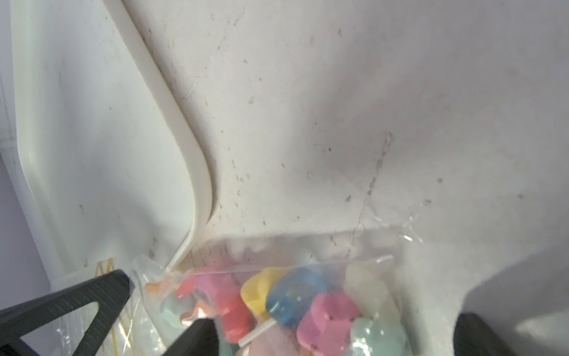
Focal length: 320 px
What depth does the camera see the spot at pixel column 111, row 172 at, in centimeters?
27.8 cm
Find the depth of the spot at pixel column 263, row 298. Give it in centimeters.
15.1 cm
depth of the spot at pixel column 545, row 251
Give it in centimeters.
7.4 cm
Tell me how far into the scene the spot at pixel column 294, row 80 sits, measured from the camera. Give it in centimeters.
11.8 cm
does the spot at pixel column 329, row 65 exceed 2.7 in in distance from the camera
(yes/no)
yes
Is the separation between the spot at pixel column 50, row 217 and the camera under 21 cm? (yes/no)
no
